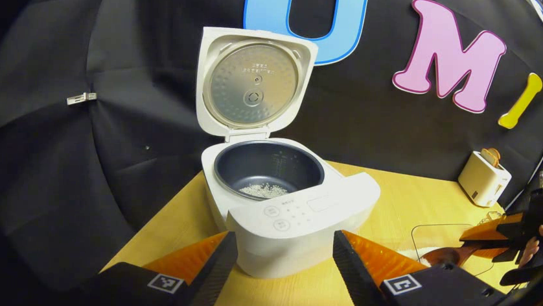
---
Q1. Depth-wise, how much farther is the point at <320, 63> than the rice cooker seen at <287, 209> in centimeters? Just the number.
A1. 22.0

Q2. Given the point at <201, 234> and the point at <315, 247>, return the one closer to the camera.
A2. point at <315, 247>

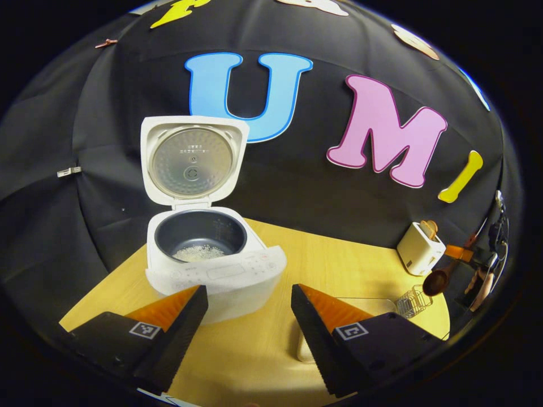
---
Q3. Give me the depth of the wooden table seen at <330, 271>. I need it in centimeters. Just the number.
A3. 51.0

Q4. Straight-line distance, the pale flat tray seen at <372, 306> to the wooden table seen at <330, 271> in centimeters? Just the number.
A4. 19.2

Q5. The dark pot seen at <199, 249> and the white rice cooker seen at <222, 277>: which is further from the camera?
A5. dark pot

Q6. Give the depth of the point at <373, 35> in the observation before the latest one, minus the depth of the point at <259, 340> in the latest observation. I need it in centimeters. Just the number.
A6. 9.9

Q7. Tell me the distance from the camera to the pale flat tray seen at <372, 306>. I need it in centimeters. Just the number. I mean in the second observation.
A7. 37.4

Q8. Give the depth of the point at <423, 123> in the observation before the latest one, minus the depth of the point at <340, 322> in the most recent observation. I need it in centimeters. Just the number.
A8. 40.3

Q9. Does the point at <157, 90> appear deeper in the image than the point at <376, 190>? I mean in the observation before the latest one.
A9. Yes.

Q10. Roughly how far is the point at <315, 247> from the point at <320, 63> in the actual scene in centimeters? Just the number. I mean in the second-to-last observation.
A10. 43.5

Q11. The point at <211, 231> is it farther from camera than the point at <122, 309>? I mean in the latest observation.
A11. Yes.

